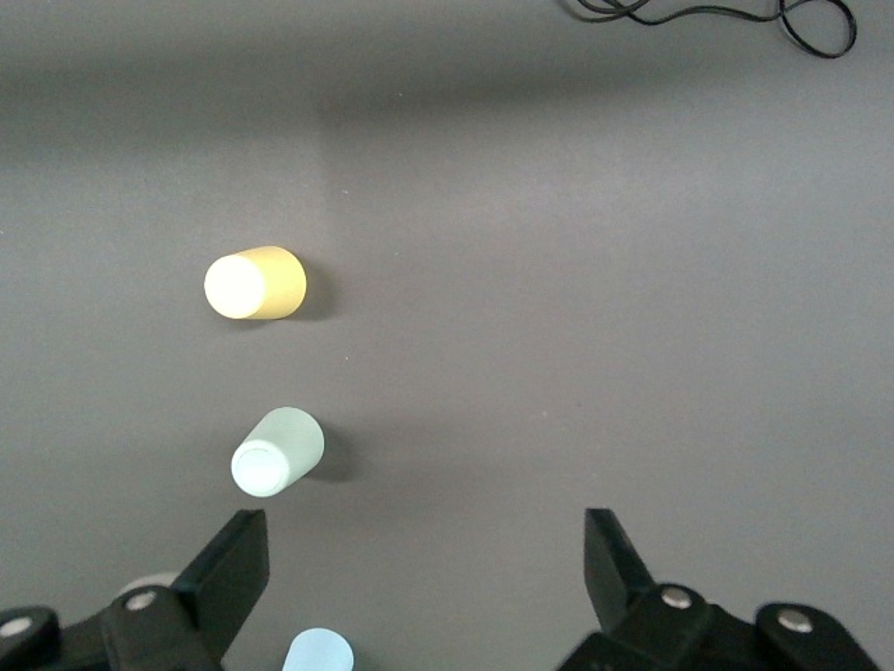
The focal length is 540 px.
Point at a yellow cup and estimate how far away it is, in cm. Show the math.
Pixel: (259, 283)
Edge pixels: (253, 249), (256, 318)
Size in the image = √((256 − 253)² + (318 − 249)²) = 69 px
True size ≈ 6.5 cm
Distance from the camera = focal length × true size ÷ size in the image = 540 × 6.5 ÷ 69 = 50.9 cm
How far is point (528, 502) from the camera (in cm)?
58.9
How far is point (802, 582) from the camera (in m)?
0.591
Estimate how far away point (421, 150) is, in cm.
53.9
